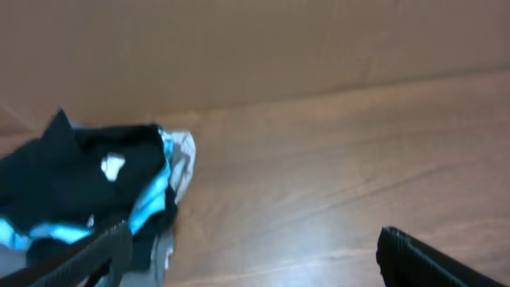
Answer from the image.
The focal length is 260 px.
From the fingertips, the distance to the grey garment at (x=165, y=253) comes to 375 mm.
To reach the light blue shirt at (x=153, y=194), the hand has to go left.
To grasp the black garment at (x=64, y=175), the jaws have to slide left.
The along-axis distance from the fingertips to the light blue shirt at (x=153, y=194) works out to 232 mm.
Seen from the camera, the black garment at (x=64, y=175) lies at a depth of 312 mm.
